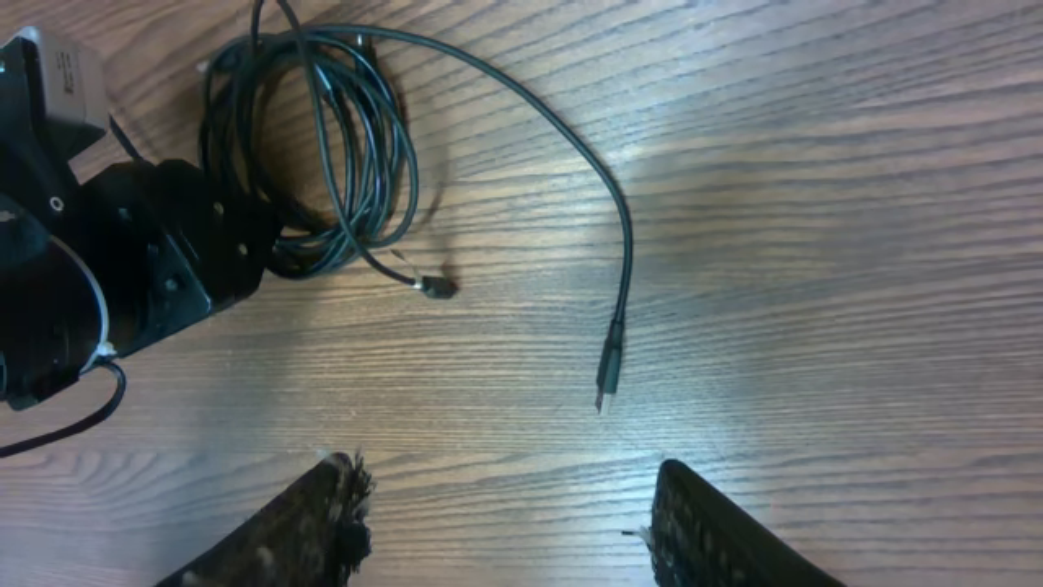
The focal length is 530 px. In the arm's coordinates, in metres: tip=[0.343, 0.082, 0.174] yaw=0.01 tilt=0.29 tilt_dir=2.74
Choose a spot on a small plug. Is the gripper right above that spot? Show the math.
Small plug: at (435, 286)
Spot straight below the gripper: (617, 251)
Gap right in the image ~ -0.098 m
Gap up in the image ~ -0.026 m
Image right, in the arm's axes = (cos(yaw), sin(yaw)) = (cos(0.01), sin(0.01)) = (1.000, 0.010)
Image up, in the arm's axes = (-sin(yaw), cos(yaw)) = (-0.010, 1.000)
Move = gap right * image right + gap up * image up = -0.098 * (1.000, 0.010) + (-0.026) * (-0.010, 1.000) = (-0.098, -0.027) m
New position = tip + move = (0.343, 0.082) + (-0.098, -0.027) = (0.245, 0.055) m
Length of the move = sqrt((-0.098)**2 + (-0.027)**2) = 0.102 m
Lined up (within 0.02 m)? 0.102 >= 0.02, so no
